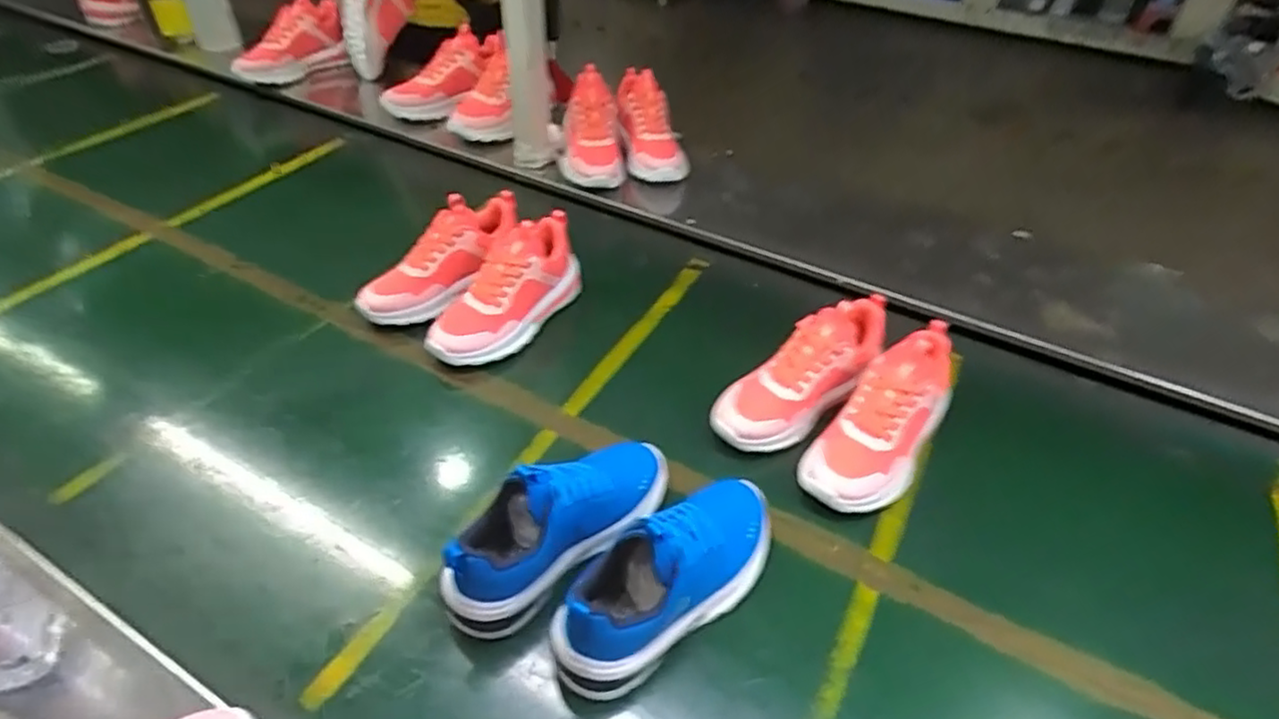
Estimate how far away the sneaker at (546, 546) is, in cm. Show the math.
Edges: (449, 619), (651, 444)
True size across the view ~ 23.1 cm
Size in pixels = sqrt((651 - 449)**2 + (619 - 444)**2) = 267 px
Focal length ~ 700 px
Depth = focal length * true size / size in pixels = 700 * 23.1 / 267 = 60.6 cm
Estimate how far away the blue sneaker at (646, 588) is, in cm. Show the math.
Edges: (556, 670), (765, 500)
True size across the view ~ 22.4 cm
Size in pixels = sqrt((765 - 556)**2 + (670 - 500)**2) = 269 px
Depth = focal length * true size / size in pixels = 700 * 22.4 / 269 = 58.3 cm
